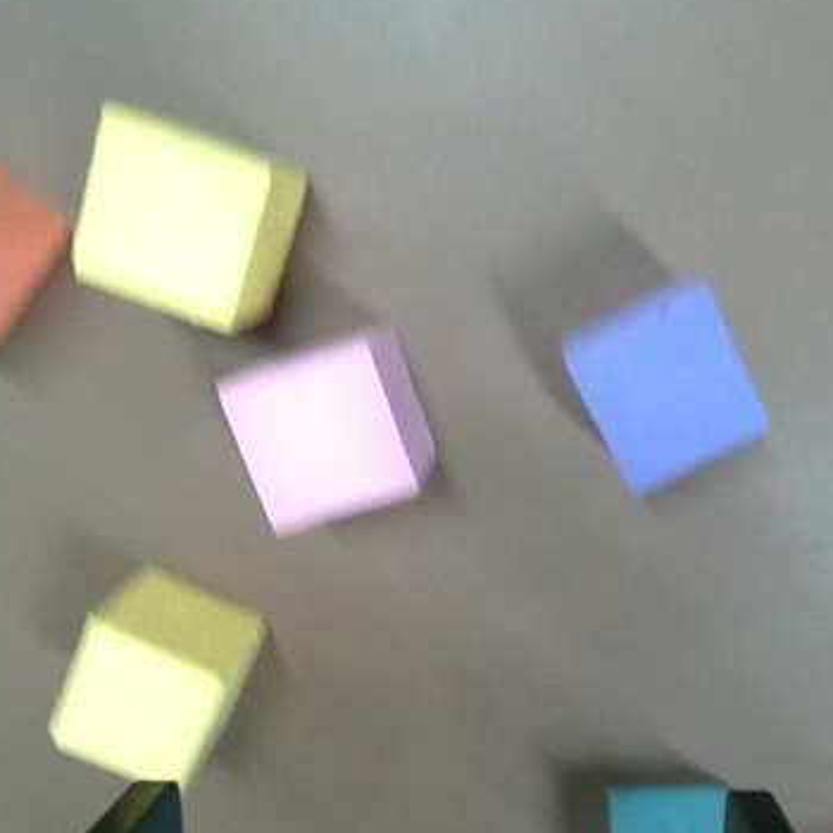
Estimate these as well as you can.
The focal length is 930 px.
[request] Grasp planning: width of the blue block seen at column 660, row 377?
[a] 58mm [b] 31mm [c] 17mm [d] 9mm
[reply] [a]
[request] Next, the distance between the yellow cube seen at column 189, row 215 and the purple block seen at column 327, row 420.
[a] 133mm [b] 88mm
[reply] [b]
[request] In this picture, how far from the camera is the blue block seen at column 660, row 377?
[a] 344mm [b] 160mm
[reply] [a]
